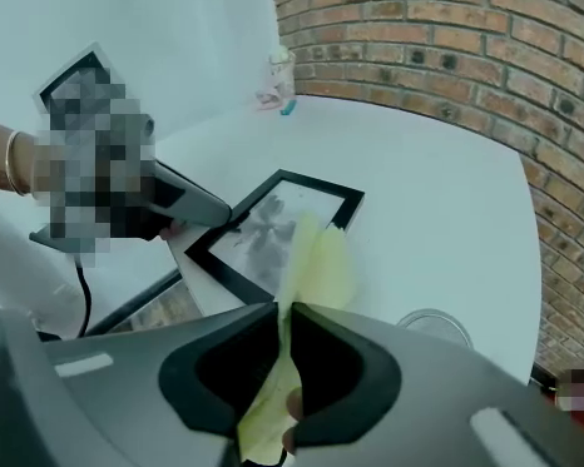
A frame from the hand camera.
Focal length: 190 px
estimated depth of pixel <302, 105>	0.491 m
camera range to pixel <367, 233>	0.169 m
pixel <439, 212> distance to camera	0.174 m
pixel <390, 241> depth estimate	0.161 m
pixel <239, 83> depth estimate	0.537 m
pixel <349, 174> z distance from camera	0.230 m
